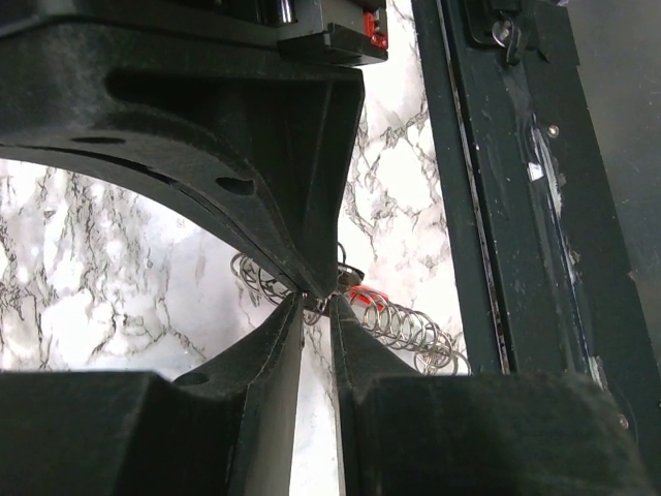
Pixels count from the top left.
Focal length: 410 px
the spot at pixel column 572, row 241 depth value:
331mm.
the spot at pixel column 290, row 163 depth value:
117mm.
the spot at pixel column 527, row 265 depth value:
320mm.
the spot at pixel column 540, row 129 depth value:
350mm.
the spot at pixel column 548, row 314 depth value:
313mm.
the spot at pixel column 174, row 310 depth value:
257mm.
